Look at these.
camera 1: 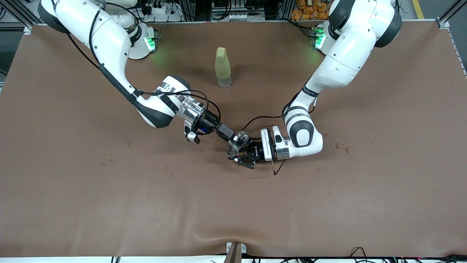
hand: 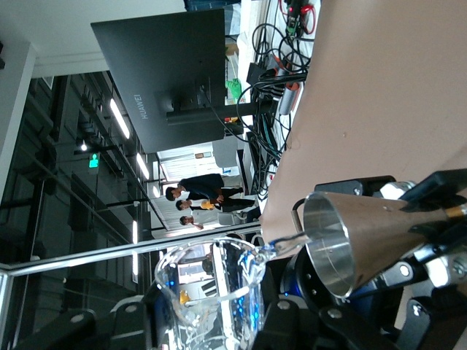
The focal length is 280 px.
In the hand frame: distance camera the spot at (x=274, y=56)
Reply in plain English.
The camera is 0.698 meters from the spot at (x=274, y=56).
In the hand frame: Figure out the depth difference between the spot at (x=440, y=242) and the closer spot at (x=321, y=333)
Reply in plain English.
Just about 0.040 meters.
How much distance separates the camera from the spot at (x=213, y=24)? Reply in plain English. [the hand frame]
It's roughly 0.710 meters from the lens.
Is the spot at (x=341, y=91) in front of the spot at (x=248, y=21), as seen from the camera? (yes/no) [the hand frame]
yes
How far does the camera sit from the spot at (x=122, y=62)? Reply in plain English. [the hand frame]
The spot at (x=122, y=62) sits about 0.736 meters away.
